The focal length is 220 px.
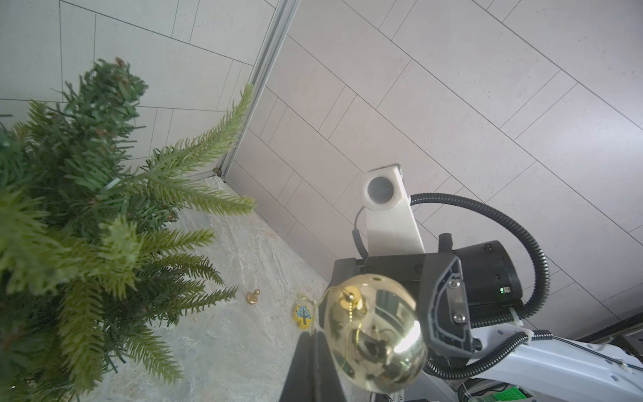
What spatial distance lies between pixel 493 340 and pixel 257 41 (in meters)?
0.693

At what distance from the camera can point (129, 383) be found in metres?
0.322

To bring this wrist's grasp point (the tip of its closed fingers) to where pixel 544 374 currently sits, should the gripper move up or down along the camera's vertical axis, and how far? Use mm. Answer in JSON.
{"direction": "down", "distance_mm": 123}

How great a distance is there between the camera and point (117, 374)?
12.66 inches

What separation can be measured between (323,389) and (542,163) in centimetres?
64.8

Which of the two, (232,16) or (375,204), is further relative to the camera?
(232,16)

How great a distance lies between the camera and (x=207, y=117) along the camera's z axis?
0.586 metres

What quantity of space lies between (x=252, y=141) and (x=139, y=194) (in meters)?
0.590

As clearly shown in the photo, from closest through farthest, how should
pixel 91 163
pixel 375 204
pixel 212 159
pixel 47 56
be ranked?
pixel 91 163 < pixel 212 159 < pixel 375 204 < pixel 47 56

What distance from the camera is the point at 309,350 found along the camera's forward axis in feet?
0.260

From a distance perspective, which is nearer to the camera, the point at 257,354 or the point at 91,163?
the point at 91,163

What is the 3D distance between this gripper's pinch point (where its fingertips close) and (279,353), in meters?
0.446

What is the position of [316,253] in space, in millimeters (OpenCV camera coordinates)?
(13, 136, 751)

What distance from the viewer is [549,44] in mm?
418

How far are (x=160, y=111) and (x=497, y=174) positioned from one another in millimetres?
751

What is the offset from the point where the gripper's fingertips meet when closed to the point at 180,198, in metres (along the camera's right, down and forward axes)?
(-0.090, -0.058, 0.057)

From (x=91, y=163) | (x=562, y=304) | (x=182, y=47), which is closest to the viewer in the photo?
(x=91, y=163)

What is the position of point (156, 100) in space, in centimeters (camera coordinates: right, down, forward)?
(-31.6, -20.7, 45.3)

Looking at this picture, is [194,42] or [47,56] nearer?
[47,56]

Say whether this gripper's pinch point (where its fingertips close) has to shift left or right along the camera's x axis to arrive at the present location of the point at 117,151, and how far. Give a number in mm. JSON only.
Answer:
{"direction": "left", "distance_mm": 111}

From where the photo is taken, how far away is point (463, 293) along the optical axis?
0.167m

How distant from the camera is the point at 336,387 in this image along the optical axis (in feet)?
0.208

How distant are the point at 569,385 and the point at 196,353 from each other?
0.510 m

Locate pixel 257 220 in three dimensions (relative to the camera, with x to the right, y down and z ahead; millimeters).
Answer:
(-171, 30, 698)

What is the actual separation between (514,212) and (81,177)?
0.714 m

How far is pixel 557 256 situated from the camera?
20.25 inches

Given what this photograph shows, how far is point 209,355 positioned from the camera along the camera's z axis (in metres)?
0.398
